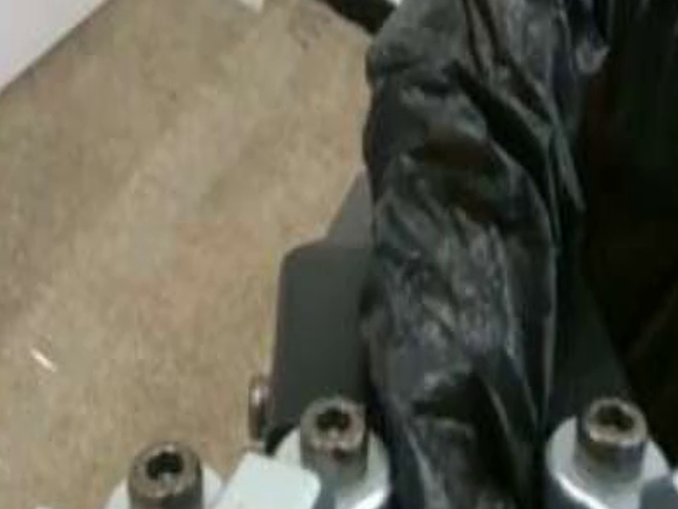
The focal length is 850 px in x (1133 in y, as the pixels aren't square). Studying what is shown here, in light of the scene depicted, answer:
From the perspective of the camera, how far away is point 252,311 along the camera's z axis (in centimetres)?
79.6

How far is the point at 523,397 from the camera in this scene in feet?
0.31

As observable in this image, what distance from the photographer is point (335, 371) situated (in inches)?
4.12

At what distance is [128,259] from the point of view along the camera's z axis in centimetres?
77.2

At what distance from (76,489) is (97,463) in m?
0.02

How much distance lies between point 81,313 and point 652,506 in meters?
0.68

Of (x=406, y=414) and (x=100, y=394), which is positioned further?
(x=100, y=394)

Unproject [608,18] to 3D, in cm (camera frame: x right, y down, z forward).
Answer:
(4.3, -2.8, 13.2)

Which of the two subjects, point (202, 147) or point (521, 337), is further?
point (202, 147)

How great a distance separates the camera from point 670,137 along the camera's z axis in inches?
6.88

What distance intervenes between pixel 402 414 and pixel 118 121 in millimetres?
835

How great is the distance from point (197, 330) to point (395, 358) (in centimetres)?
67.4

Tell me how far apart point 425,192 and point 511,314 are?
15mm

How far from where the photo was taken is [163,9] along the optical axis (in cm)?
104.9

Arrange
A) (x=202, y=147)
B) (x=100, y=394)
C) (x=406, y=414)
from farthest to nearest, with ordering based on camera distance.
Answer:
1. (x=202, y=147)
2. (x=100, y=394)
3. (x=406, y=414)

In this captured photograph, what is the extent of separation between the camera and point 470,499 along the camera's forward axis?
0.09 metres

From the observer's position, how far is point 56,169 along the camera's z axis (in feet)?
2.65

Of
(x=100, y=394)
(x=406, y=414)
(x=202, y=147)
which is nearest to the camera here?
(x=406, y=414)

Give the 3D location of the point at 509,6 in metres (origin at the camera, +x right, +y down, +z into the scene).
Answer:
(0.022, -0.024, 0.109)

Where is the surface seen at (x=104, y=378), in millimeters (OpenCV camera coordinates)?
(-187, 75, 685)

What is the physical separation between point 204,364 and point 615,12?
0.62 m

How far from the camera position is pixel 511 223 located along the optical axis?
10.0 cm
